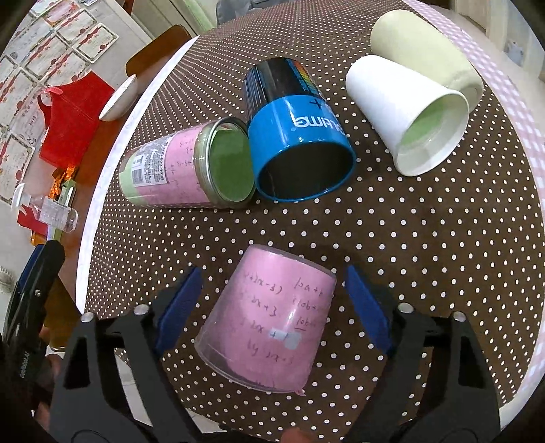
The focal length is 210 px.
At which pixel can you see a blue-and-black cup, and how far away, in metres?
[296, 136], 0.105 metres

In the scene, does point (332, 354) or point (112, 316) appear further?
point (112, 316)

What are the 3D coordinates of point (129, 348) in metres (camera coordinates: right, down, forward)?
(-0.048, 0.045, 0.047)

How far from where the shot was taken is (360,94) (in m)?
0.13

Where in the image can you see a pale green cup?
(426, 51)

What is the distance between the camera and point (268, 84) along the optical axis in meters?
0.13

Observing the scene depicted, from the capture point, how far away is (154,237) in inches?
8.17

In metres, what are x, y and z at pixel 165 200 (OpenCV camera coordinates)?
(-0.091, -0.009, 0.160)

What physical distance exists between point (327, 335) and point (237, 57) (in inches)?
16.06

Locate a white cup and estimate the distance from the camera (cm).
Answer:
(405, 112), 9.1 cm

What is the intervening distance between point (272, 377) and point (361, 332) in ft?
0.23

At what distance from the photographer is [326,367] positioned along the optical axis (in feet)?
0.36

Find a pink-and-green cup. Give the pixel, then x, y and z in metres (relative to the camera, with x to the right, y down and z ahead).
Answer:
[191,167], at (-0.053, -0.028, 0.127)

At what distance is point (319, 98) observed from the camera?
121 millimetres

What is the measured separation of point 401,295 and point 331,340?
5.5 cm

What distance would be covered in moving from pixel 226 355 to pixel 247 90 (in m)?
0.18

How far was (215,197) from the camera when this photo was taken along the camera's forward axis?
0.14 metres

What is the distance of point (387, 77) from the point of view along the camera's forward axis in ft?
0.34

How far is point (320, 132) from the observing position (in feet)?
0.34

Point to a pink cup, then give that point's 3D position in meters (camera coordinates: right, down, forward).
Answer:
(269, 327), at (-0.002, 0.052, 0.084)

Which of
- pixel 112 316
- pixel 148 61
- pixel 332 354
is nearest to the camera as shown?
pixel 332 354

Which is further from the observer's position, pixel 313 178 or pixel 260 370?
pixel 313 178
